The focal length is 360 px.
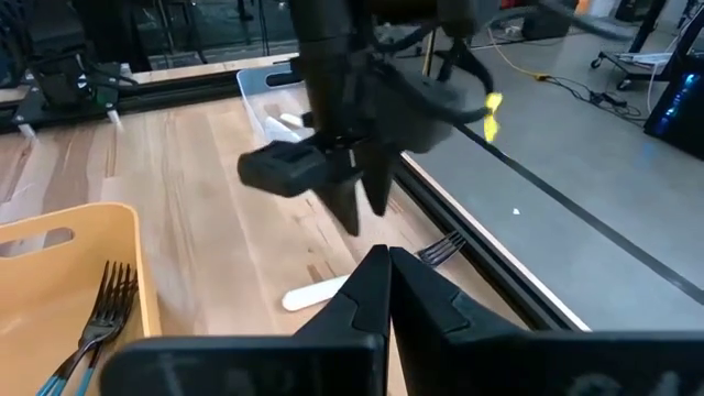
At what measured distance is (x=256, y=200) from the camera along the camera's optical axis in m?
0.403

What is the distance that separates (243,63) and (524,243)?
1.379m

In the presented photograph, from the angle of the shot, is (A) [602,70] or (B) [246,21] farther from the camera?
(B) [246,21]

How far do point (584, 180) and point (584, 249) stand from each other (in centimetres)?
57.1

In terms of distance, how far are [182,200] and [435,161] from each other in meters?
1.823

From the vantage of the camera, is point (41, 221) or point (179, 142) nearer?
point (41, 221)

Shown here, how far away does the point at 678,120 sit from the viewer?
7.377 feet

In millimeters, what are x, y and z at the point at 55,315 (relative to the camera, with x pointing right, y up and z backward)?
(-242, -93, -282)

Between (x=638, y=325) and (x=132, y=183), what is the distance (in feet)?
5.284

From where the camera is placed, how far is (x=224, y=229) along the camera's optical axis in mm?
366

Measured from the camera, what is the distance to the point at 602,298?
1.361 meters

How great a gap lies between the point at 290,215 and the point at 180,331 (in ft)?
0.504

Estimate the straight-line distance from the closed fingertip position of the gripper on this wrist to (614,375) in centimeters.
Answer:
7.5

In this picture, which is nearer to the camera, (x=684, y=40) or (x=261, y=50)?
(x=684, y=40)

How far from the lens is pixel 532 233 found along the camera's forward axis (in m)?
1.634

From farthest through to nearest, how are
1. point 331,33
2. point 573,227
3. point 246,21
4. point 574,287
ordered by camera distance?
point 246,21
point 573,227
point 574,287
point 331,33

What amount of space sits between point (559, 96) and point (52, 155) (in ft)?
10.586

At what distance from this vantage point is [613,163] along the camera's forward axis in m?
2.101

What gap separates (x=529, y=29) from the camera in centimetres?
396.5

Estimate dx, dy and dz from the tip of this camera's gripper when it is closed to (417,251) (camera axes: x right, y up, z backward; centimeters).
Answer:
(4.6, -3.3, -23.7)

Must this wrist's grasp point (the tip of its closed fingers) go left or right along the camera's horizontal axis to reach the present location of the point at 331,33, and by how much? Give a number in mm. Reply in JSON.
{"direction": "left", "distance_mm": 28}

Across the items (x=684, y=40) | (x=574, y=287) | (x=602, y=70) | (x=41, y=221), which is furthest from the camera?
(x=602, y=70)

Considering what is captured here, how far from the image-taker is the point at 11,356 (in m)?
0.256

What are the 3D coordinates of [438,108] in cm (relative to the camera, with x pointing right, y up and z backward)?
(5.0, 5.7, -22.6)

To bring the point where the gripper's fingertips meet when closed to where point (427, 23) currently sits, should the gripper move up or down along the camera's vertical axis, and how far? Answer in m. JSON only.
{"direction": "up", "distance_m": 0.115}

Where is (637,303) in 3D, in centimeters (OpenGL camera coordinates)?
(106.3, -39.9, -134.7)

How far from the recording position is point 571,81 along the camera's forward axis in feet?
10.084
